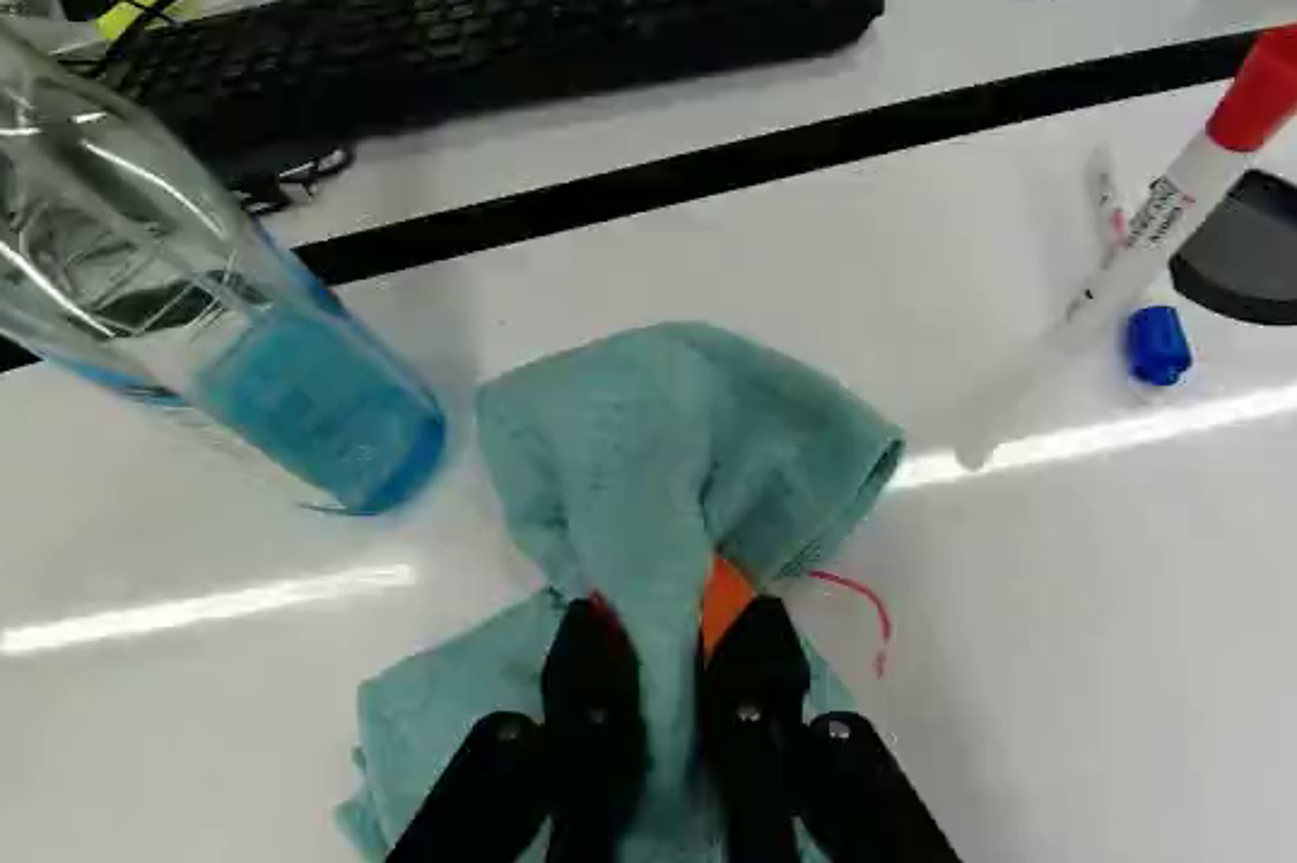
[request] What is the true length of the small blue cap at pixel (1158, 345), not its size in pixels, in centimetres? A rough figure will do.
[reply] 3 cm
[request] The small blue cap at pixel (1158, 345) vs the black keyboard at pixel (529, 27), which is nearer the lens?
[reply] the small blue cap
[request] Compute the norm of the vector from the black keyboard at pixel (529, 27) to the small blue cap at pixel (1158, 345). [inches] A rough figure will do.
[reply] 13 in
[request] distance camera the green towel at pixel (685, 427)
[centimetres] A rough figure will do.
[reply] 14 cm
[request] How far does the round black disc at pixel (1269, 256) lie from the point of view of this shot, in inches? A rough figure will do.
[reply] 9 in
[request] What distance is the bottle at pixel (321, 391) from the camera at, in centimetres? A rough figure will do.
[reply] 18 cm
